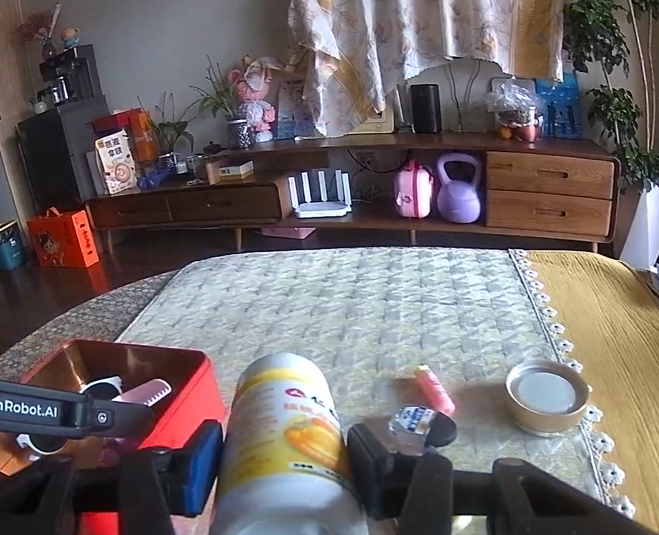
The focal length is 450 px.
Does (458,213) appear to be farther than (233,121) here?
No

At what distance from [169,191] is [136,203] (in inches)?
9.16

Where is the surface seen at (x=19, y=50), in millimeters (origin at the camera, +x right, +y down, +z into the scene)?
(-1943, -1510, 2183)

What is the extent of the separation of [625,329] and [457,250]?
0.938 feet

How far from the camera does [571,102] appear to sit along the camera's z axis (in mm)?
1592

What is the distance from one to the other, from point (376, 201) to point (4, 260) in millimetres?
2308

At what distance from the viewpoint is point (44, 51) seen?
2097 millimetres

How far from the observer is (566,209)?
4.914 ft

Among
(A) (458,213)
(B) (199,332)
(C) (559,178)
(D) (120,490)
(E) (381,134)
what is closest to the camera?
(D) (120,490)

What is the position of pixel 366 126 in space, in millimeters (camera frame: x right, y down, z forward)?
(163, -604, 1862)

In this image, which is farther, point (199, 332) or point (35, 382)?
point (199, 332)

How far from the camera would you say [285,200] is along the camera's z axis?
6.241ft

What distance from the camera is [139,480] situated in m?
0.071

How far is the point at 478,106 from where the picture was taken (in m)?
1.780

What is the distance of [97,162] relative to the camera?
2.153 metres

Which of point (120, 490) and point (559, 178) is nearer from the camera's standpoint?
point (120, 490)

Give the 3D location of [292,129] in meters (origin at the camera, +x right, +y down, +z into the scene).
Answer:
(-0.160, -0.637, 2.015)

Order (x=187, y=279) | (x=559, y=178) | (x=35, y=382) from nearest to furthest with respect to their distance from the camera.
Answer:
1. (x=35, y=382)
2. (x=187, y=279)
3. (x=559, y=178)

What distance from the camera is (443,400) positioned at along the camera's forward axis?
1.155 feet

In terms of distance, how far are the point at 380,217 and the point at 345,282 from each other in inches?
49.31

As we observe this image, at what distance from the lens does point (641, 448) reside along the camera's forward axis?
0.928 feet

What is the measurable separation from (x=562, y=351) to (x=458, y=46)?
152.6cm

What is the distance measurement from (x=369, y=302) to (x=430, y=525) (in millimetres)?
484
